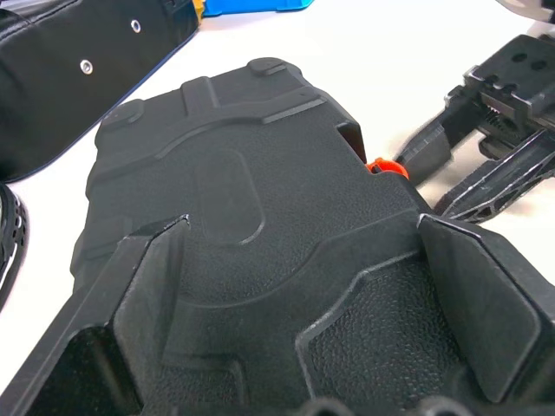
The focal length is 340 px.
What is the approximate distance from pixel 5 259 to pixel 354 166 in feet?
0.686

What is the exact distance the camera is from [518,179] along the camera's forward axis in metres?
0.140

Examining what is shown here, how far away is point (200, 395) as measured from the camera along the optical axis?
0.274ft

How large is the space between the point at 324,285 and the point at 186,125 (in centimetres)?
11.1

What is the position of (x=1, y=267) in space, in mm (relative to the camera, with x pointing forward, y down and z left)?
(196, 34, 161)

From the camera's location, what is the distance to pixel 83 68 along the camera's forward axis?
30.4 centimetres

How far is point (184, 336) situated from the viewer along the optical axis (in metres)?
0.093

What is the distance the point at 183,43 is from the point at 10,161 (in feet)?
0.791

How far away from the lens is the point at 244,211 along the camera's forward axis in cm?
11.9

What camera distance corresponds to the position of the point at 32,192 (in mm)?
257

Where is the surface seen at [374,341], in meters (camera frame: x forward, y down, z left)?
(0.085, 0.034, -0.025)

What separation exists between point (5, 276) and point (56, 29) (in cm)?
20.6

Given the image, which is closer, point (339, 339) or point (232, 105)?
point (339, 339)

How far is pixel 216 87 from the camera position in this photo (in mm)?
189

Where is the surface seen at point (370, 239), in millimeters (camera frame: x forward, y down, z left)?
(102, 9, -28)

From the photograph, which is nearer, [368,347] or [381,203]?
[368,347]

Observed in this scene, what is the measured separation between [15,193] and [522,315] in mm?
307

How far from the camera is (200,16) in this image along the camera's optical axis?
0.469m

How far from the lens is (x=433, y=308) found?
89 millimetres

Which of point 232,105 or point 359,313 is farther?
point 232,105

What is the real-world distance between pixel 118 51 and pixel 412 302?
36.6cm

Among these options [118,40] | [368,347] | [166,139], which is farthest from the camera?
[118,40]

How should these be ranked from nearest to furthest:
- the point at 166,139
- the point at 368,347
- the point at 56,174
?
the point at 368,347, the point at 166,139, the point at 56,174
